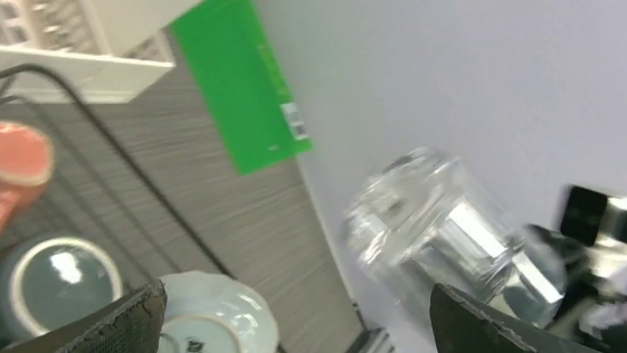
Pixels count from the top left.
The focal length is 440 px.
Would a small rightward shift of the gripper, as seen by the wrist camera, take it away from or toward the pink mug at [3, 159]?
away from
Suppose another picture is butted against this photo's right edge. Is the dark grey mug at [44, 283] nearer that shared border than the opposite edge?
no
To tap the dark grey mug at [44, 283] on the edge nearest to the gripper, which edge should the gripper aim for, right or left as seen by the camera?
right
